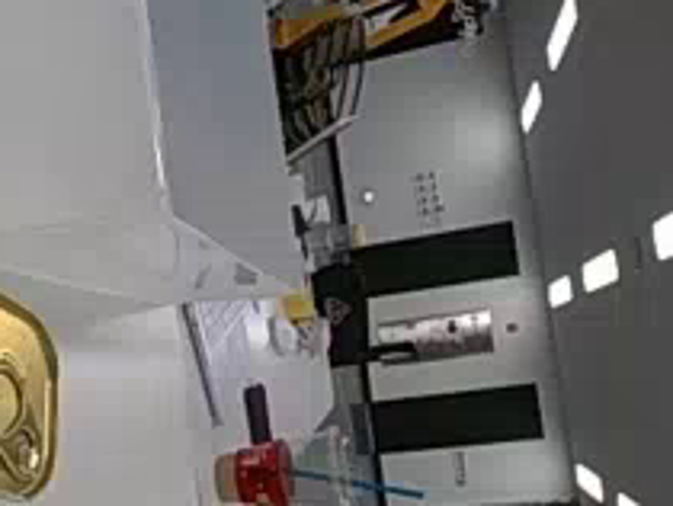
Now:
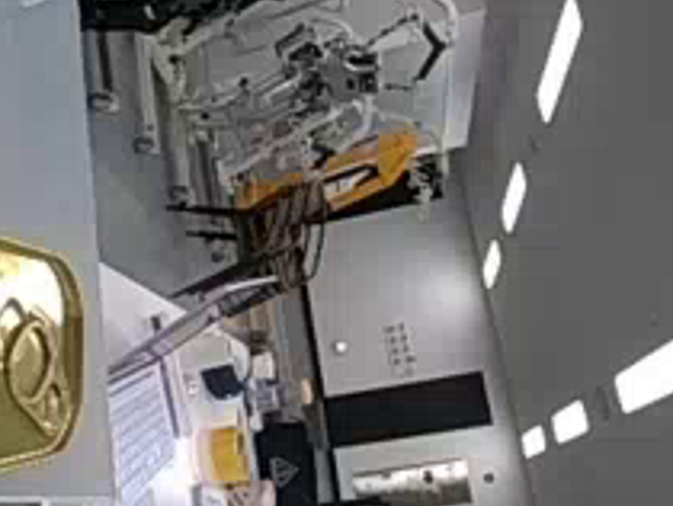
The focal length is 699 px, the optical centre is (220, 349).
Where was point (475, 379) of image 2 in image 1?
[505, 229]
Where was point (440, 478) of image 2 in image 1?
[464, 328]
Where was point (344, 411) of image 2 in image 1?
[372, 261]
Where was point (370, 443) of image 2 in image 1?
[398, 293]
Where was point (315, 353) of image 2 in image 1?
[342, 203]
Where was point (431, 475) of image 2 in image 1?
[454, 325]
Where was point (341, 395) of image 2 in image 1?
[368, 245]
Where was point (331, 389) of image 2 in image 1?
[359, 239]
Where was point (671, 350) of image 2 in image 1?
out of view
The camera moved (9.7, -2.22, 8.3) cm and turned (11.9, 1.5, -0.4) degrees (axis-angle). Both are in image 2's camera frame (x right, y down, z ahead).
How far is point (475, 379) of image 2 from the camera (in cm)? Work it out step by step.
Same point in image 1: (505, 229)
Lens distortion: small
Without the rotation = (505, 229) rotated by (-11.9, -1.5, 0.4) degrees = (481, 378)
Disparity in x = 481 - 475 = 6 px, too small to triangulate
Estimated depth ≈ 723.8 cm
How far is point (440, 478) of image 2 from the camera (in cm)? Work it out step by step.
Same point in image 1: (464, 328)
Lens distortion: small
Without the rotation = (464, 328) rotated by (-11.9, -1.5, 0.4) degrees = (447, 476)
Disparity in x = 447 - 440 = 7 px, too small to triangulate
Estimated depth ≈ 725.2 cm
